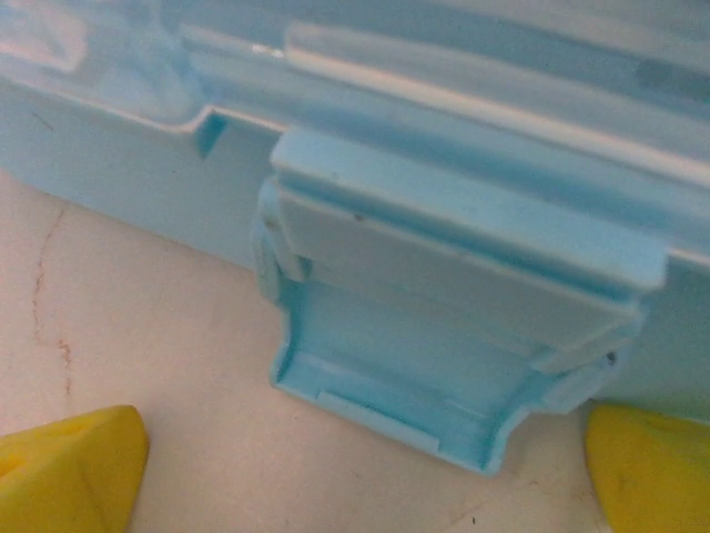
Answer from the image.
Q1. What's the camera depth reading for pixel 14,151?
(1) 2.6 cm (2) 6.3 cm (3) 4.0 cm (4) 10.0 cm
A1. (4)

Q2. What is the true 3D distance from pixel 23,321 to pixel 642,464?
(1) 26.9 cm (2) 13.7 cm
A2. (2)

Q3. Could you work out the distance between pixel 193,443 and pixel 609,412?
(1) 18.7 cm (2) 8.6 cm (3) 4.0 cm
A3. (2)

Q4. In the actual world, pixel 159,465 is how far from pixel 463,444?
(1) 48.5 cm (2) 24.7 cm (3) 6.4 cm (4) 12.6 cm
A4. (3)

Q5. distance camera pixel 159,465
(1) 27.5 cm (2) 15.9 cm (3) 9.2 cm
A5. (3)

